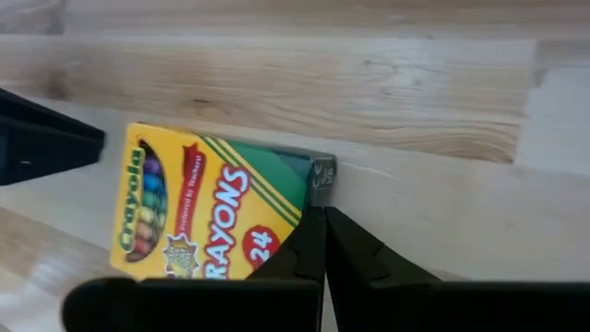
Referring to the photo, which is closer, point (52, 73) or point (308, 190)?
point (308, 190)

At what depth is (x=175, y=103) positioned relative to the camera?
163mm

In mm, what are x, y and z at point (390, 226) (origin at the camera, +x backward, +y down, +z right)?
(-121, 24, 39)

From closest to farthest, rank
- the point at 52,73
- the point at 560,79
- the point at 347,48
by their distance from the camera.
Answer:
the point at 560,79 < the point at 347,48 < the point at 52,73

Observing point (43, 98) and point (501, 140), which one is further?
point (43, 98)

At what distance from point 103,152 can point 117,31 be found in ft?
0.243

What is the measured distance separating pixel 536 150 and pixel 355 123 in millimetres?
64

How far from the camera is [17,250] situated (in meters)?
0.225

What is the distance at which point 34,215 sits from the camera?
0.707 ft

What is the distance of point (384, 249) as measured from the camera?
7.1 cm

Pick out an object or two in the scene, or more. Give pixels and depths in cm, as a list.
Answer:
- box [317,175]: 11.1 cm

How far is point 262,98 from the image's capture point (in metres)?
0.143

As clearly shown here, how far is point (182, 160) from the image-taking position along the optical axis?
0.409 feet

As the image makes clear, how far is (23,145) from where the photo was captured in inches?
5.32

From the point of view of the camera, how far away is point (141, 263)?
13.4cm

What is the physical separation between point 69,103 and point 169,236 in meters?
0.140

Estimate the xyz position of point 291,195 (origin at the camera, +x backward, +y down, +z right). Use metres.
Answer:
(-0.106, 0.010, -0.001)

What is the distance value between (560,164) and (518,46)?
0.043 m
